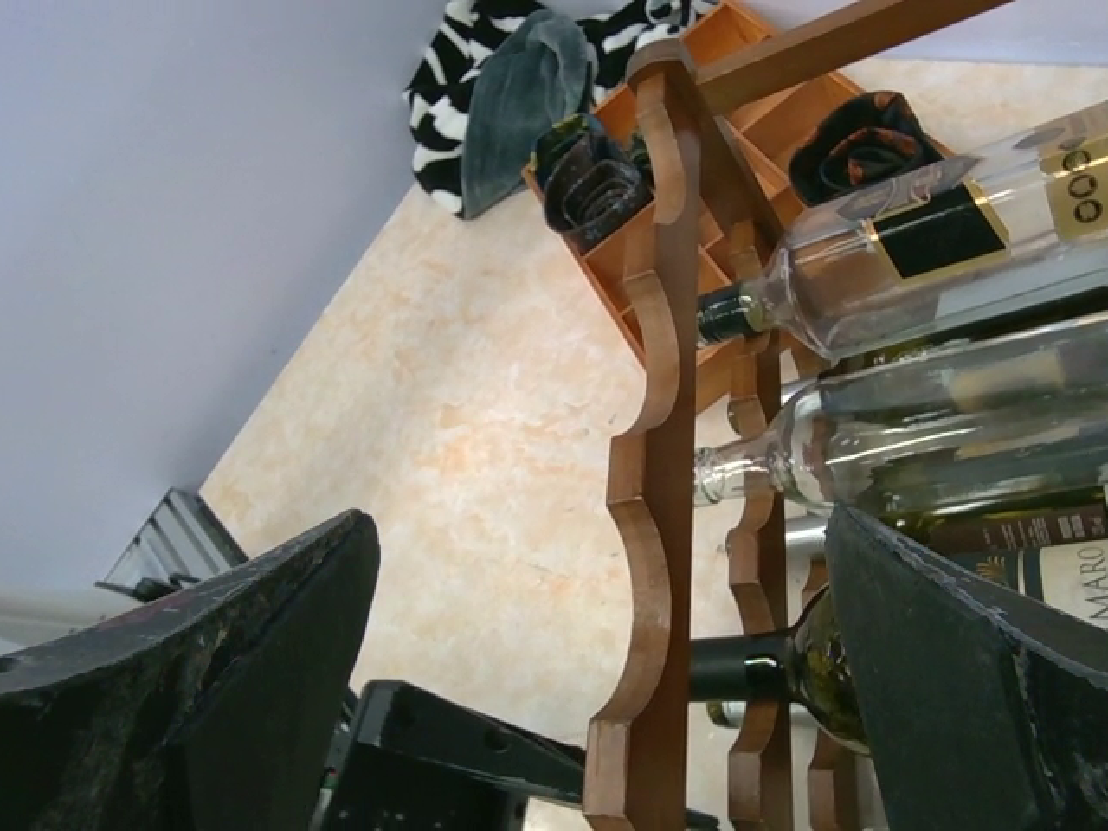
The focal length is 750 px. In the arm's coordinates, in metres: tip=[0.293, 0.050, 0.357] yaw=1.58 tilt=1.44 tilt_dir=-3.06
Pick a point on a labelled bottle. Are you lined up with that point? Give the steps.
Labelled bottle: pixel (1103, 198)
Going straight down, the gripper lands at: (910, 748)
Gap right in the image ≈ 0.142 m
Gap up in the image ≈ 0.167 m
Image right, in the arm's axes = (cos(yaw), sin(yaw)) = (cos(1.58), sin(1.58)) = (-0.009, 1.000)
Image up, in the arm's axes = (-sin(yaw), cos(yaw)) = (-1.000, -0.009)
Move = gap right × image right + gap up × image up = 0.142 × (-0.009, 1.000) + 0.167 × (-1.000, -0.009) = (-0.168, 0.140) m
New position = tip + move = (0.293, 0.050) + (-0.168, 0.140) = (0.125, 0.190) m
Distance to move = √((-0.168)² + 0.140²) = 0.219 m
Lined up (within 0.02 m)? 0.219 ≥ 0.02, so no
